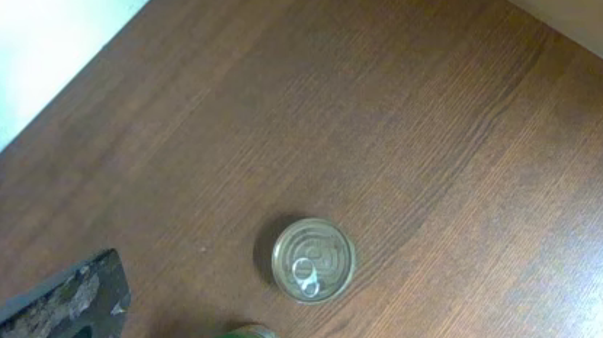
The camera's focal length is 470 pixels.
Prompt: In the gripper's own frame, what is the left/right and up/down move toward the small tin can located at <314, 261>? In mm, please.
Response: Left 56 mm, down 244 mm.

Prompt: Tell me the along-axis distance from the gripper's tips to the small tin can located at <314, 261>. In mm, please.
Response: 262 mm.

